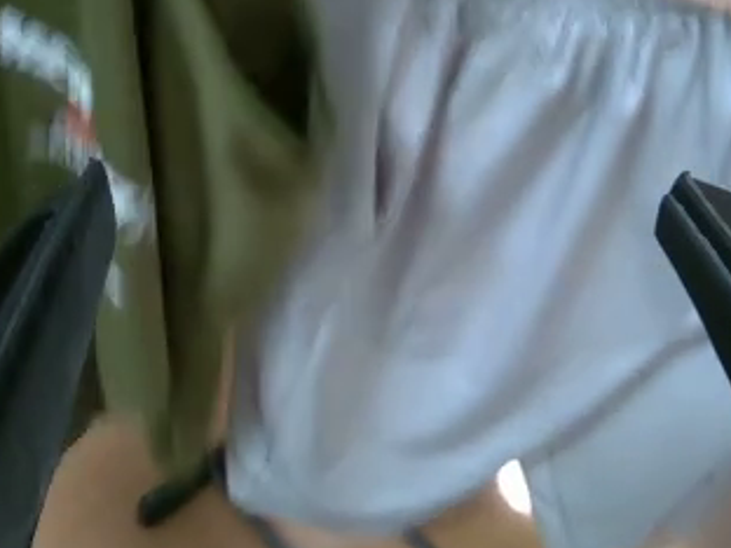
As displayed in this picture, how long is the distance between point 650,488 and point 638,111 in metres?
0.429

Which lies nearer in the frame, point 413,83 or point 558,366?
point 413,83

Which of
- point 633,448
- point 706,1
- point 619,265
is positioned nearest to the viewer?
point 706,1

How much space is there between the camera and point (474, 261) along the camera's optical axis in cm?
47.8

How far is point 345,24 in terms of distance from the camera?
0.338 metres

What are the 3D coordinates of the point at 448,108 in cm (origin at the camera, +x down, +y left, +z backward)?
(-8.2, -4.1, -37.6)

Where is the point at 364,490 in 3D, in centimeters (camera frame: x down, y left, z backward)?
(19.0, 0.1, -68.0)

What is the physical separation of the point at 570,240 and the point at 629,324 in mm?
105

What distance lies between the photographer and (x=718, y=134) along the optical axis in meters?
0.387

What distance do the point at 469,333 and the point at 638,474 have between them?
26.0cm

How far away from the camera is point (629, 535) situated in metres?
0.743

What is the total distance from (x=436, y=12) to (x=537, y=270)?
0.192 m

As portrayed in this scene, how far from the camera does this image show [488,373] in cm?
55.7

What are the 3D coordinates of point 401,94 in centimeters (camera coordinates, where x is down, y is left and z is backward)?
(-8.7, -1.7, -36.4)

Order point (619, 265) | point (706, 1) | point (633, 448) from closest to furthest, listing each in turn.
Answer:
point (706, 1) < point (619, 265) < point (633, 448)

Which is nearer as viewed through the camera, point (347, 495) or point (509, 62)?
point (509, 62)

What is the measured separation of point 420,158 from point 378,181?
2.6 centimetres

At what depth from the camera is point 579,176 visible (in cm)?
40.7

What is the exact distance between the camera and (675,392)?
0.589m

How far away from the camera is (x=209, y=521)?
1023 millimetres

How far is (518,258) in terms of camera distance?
1.537 feet

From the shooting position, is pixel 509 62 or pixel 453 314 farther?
pixel 453 314

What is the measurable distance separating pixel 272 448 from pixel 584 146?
35.6 centimetres
